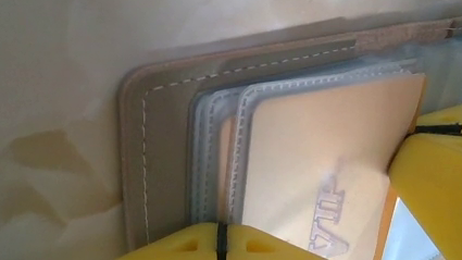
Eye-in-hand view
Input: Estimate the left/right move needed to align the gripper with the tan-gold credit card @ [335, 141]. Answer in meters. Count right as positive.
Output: 0.026
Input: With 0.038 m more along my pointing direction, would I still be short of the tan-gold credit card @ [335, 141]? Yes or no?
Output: no
